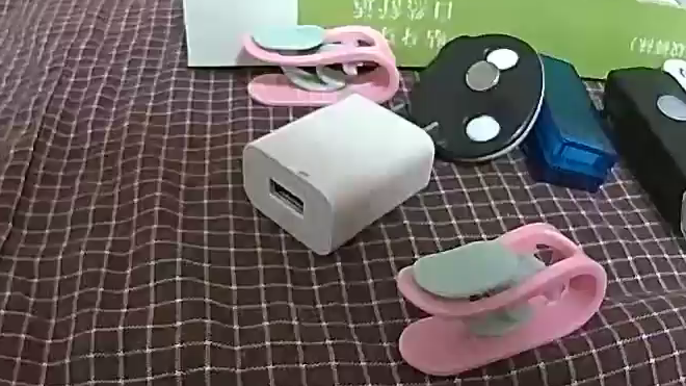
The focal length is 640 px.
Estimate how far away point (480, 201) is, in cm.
17.0
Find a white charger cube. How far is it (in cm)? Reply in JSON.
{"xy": [336, 173], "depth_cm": 15.0}
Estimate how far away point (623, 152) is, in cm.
18.4
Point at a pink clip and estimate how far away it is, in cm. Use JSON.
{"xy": [497, 298], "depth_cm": 12.1}
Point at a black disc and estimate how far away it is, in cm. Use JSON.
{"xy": [481, 95], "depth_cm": 18.0}
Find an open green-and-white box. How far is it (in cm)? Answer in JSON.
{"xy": [471, 20], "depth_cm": 19.8}
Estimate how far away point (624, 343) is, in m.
0.133
